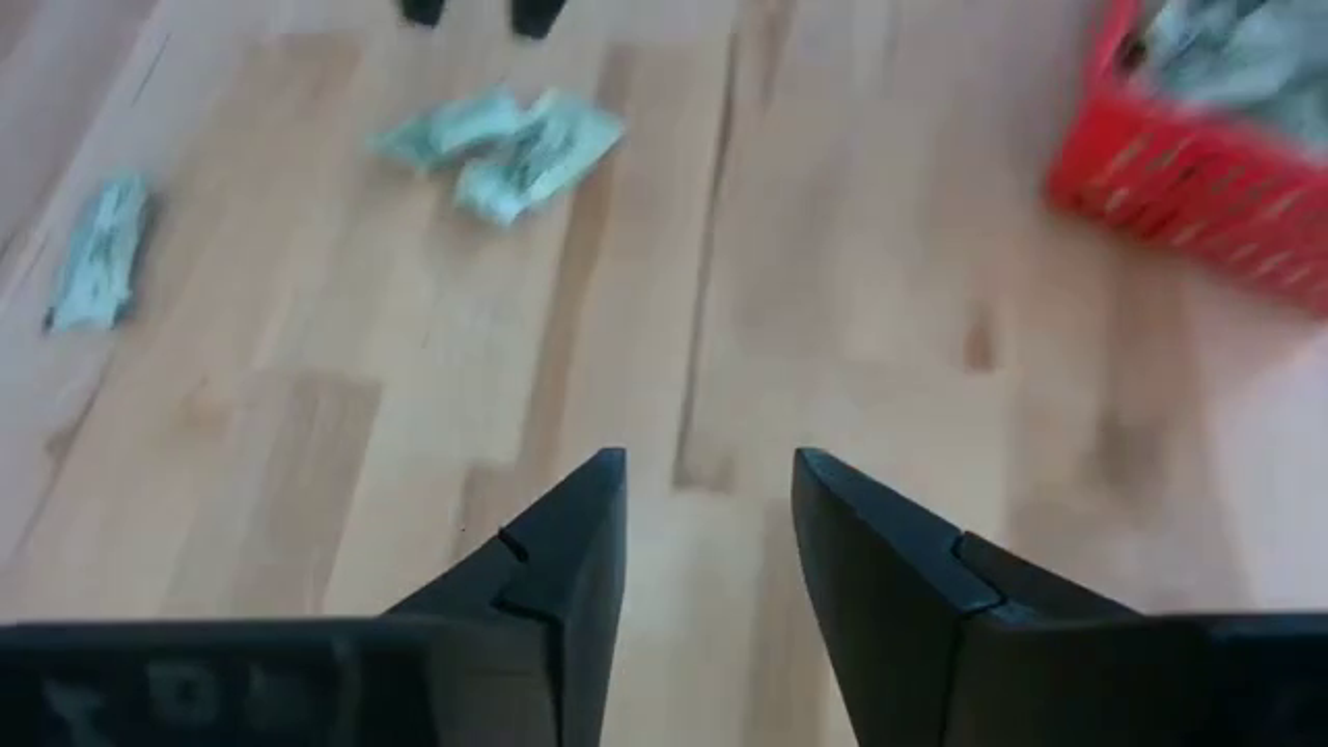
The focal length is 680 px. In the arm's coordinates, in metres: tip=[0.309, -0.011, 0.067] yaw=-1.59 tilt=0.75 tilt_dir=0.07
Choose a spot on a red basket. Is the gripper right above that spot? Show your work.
Red basket: pixel (1177, 175)
Spot straight below the gripper: (722, 547)
Gap right in the image ≈ 0.116 m
Gap up in the image ≈ 0.084 m
Image right, in the arm's axes = (cos(yaw), sin(yaw)) = (cos(-1.59), sin(-1.59)) = (-0.019, -1.000)
Image up, in the arm's axes = (-sin(yaw), cos(yaw)) = (1.000, -0.019)
Move = gap right × image right + gap up × image up = 0.116 × (-0.019, -1.000) + 0.084 × (1.000, -0.019) = (0.082, -0.118) m
New position = tip + move = (0.309, -0.011) + (0.082, -0.118) = (0.391, -0.129) m
Length of the move = √(0.082² + (-0.118)²) = 0.144 m
Lined up (within 0.02 m)? 0.144 ≥ 0.02, so no
